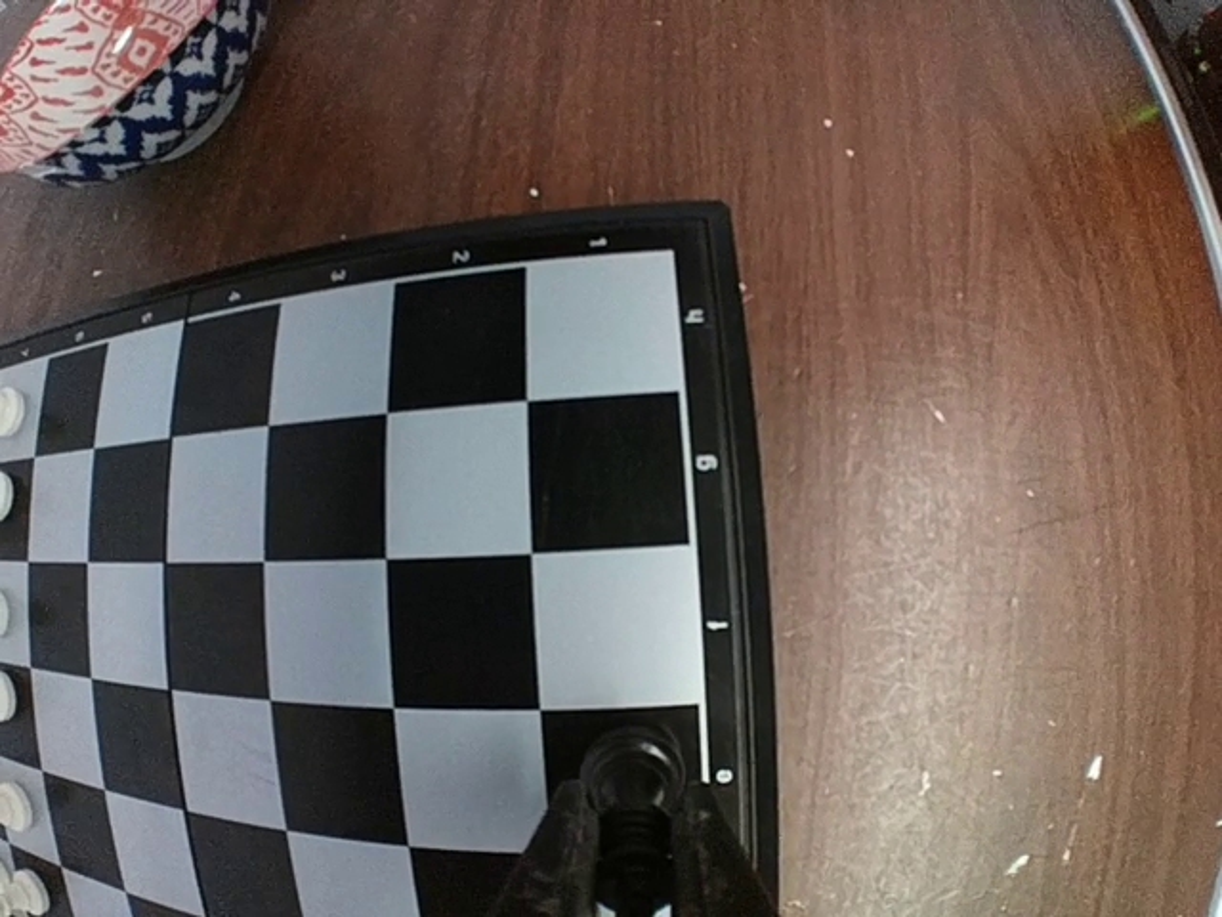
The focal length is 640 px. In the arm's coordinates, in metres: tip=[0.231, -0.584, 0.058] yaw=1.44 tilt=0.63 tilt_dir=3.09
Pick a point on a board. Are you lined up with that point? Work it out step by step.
Board: at (384, 520)
Going straight down, the gripper lands at: (635, 810)
Gap right in the picture ≈ -0.054 m
Gap up in the picture ≈ 0.049 m
Picture right, in the arm's axes = (cos(yaw), sin(yaw)) = (cos(1.44), sin(1.44)) = (0.130, 0.991)
Picture up, in the arm's axes = (-sin(yaw), cos(yaw)) = (-0.991, 0.130)
Move = gap right × picture right + gap up × picture up = -0.054 × (0.130, 0.991) + 0.049 × (-0.991, 0.130) = (-0.056, -0.047) m
New position = tip + move = (0.231, -0.584) + (-0.056, -0.047) = (0.175, -0.631) m
Length of the move = √((-0.056)² + (-0.047)²) = 0.073 m
Lined up (within 0.02 m)? 0.073 ≥ 0.02, so no
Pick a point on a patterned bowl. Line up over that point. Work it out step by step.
Patterned bowl: at (184, 96)
Going straight down, the gripper lands at: (635, 810)
Gap right in the picture ≈ -0.125 m
Gap up in the picture ≈ 0.161 m
Picture right, in the arm's axes = (cos(yaw), sin(yaw)) = (cos(1.44), sin(1.44)) = (0.130, 0.991)
Picture up, in the arm's axes = (-sin(yaw), cos(yaw)) = (-0.991, 0.130)
Move = gap right × picture right + gap up × picture up = -0.125 × (0.130, 0.991) + 0.161 × (-0.991, 0.130) = (-0.176, -0.103) m
New position = tip + move = (0.231, -0.584) + (-0.176, -0.103) = (0.055, -0.687) m
Length of the move = √((-0.176)² + (-0.103)²) = 0.204 m
Lined up before moving (within 0.02 m)? 0.204 ≥ 0.02, so no
